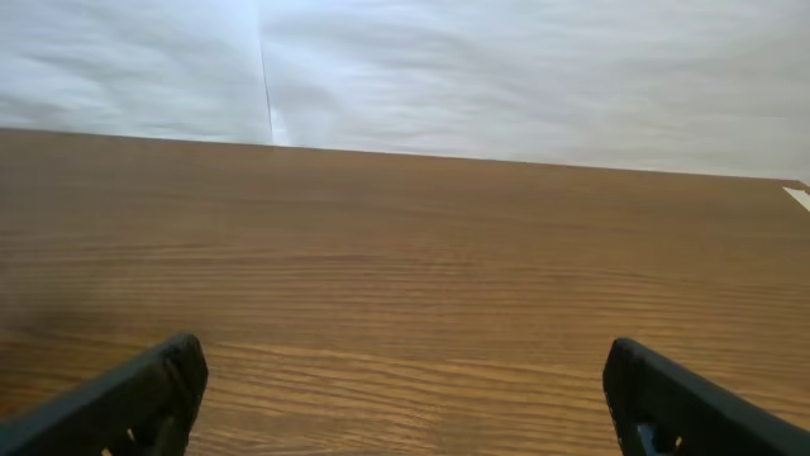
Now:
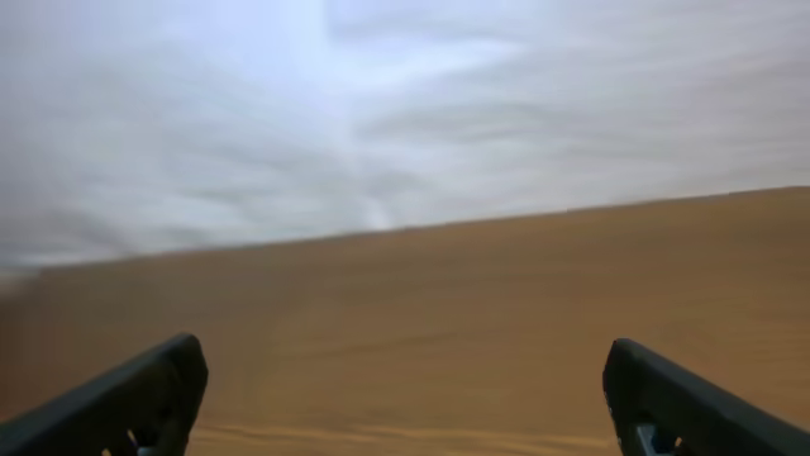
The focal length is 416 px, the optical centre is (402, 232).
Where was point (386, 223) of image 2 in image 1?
[285, 139]
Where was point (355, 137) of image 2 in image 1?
[262, 34]
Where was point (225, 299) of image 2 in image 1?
[81, 194]
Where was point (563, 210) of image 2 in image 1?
[467, 157]
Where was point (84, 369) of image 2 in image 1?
out of view
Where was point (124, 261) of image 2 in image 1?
out of view
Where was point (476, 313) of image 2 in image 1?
[367, 241]
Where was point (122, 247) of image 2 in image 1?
out of view
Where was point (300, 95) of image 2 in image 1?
out of view
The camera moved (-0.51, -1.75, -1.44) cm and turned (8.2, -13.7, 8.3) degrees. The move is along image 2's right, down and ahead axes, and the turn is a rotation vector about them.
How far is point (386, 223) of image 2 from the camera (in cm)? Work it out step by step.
Match in image 1: (285, 139)
Lens distortion: small
Corrected for the turn = (285, 139) rotated by (-8.2, 13.7, -8.3) degrees = (381, 212)
Shift in y = 212 − 223 = -11 px
Pixels from centre = 212 − 232 = -20 px
Depth = (focal length × move down − pixels from centre × move ahead) ÷ shift = (416 × (-1.75) − (-20) × (-1.44)) ÷ (-11) = (-728 − 28.8) ÷ (-11) = -756.8 ÷ (-11) = 68.8 cm
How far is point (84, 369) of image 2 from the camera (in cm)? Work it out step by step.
Match in image 1: out of view, so can't triangulate
Depth by eye ≈ 48.8 cm
